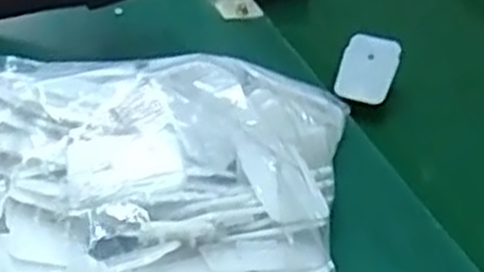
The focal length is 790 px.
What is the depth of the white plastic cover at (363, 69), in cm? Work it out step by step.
Opposite edges: (376, 36), (358, 103)
True size ≈ 5.7 cm
Size in pixels = √((376 - 358)² + (103 - 36)²) = 69 px
Depth = focal length · true size / size in pixels = 790 · 5.7 / 69 = 65.3 cm
